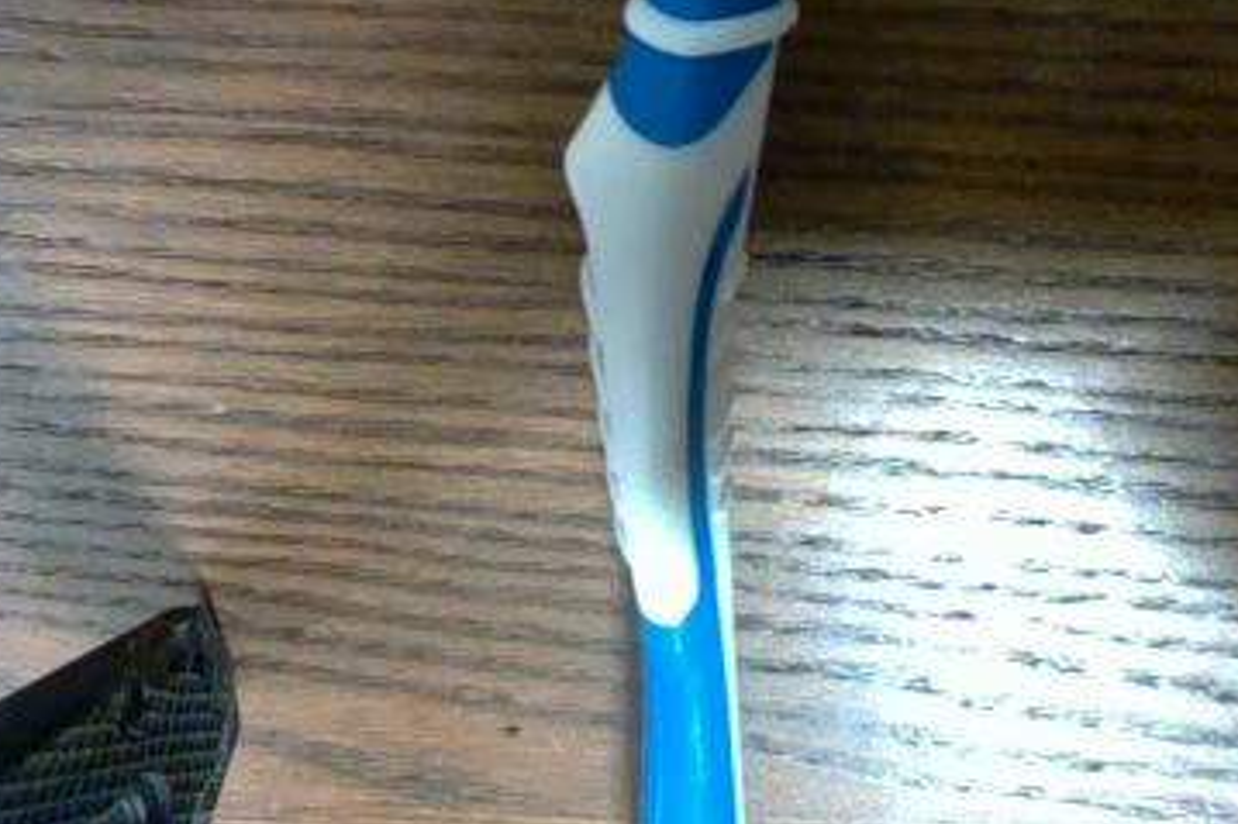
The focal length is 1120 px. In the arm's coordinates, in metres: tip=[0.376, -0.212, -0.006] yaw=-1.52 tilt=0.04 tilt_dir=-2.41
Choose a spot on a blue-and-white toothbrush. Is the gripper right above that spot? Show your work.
Blue-and-white toothbrush: pixel (660, 156)
Where the gripper would land: (759, 655)
Gap right in the picture ≈ -0.007 m
Gap up in the picture ≈ 0.049 m
Picture right, in the arm's axes = (cos(yaw), sin(yaw)) = (cos(-1.52), sin(-1.52)) = (0.051, -0.999)
Picture up, in the arm's axes = (-sin(yaw), cos(yaw)) = (0.999, 0.051)
Move = gap right × picture right + gap up × picture up = -0.007 × (0.051, -0.999) + 0.049 × (0.999, 0.051) = (0.049, 0.009) m
Goal = tip + move = (0.376, -0.212) + (0.049, 0.009) = (0.425, -0.203) m
Distance to move = √(0.049² + 0.009²) = 0.050 m
Lined up (within 0.02 m)? 0.050 ≥ 0.02, so no
